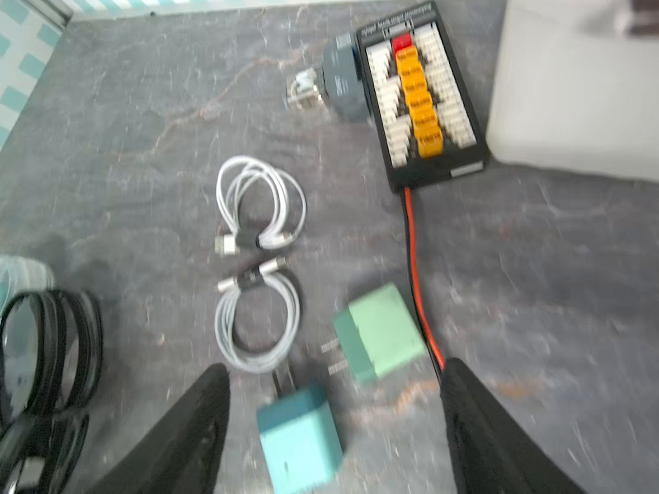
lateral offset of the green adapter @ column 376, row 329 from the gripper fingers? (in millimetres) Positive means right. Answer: +26
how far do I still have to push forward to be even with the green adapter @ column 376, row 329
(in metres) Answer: 0.071
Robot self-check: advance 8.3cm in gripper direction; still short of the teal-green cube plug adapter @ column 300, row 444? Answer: Nope.
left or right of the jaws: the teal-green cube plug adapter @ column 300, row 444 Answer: left
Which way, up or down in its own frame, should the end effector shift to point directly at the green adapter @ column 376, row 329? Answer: down
